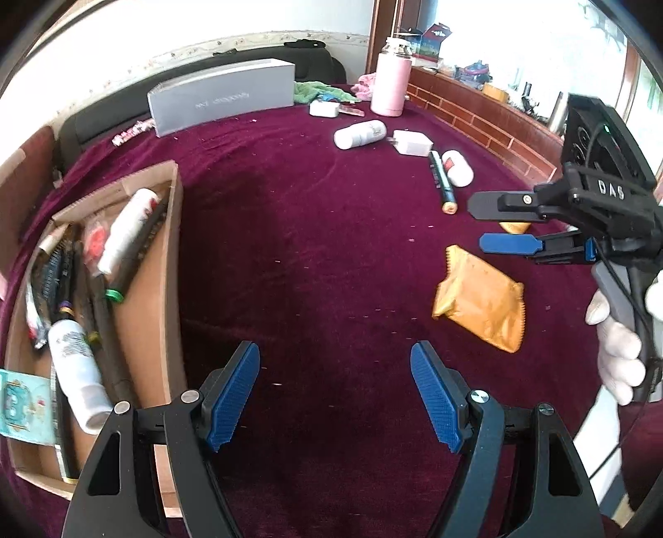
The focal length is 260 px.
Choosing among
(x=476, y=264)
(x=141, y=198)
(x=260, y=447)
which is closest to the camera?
(x=260, y=447)

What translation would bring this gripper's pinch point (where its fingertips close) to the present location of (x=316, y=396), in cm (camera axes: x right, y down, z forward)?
(-0.9, 3.2, 0.4)

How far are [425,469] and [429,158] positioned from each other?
0.363 meters

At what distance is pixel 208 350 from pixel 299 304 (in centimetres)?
6.8

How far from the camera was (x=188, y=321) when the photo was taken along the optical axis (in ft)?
0.500

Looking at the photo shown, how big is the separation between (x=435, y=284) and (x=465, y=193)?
17.1 centimetres

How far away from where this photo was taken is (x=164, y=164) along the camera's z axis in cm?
20.5

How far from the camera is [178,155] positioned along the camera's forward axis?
29.1 centimetres

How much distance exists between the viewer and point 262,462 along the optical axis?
4.24 inches

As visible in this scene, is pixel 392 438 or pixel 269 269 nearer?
pixel 392 438

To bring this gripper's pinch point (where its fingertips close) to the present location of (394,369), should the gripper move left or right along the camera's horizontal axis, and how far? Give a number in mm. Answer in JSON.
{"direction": "right", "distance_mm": 39}

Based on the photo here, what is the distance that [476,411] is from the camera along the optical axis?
0.215ft

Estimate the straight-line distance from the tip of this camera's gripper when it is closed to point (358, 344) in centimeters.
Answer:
3.1

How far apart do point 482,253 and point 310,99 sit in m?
0.477

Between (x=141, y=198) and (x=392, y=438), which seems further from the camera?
(x=141, y=198)

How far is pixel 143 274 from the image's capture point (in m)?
0.167

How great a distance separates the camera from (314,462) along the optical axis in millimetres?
111

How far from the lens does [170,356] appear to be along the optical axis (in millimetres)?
110

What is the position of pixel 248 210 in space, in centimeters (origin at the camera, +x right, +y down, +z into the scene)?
(-7.9, -6.5, 22.4)

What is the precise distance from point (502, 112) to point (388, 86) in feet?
2.081

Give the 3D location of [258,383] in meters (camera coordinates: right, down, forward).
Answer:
(-0.043, 0.060, 0.135)

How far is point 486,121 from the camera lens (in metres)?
0.714

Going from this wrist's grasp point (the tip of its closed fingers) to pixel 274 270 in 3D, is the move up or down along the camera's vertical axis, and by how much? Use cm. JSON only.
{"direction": "up", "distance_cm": 4.2}

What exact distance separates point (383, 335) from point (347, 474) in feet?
0.299

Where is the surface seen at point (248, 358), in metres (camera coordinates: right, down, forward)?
(-0.034, 0.032, 0.095)

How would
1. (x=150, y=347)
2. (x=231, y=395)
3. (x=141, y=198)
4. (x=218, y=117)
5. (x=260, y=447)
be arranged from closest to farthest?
(x=231, y=395) < (x=260, y=447) < (x=150, y=347) < (x=141, y=198) < (x=218, y=117)
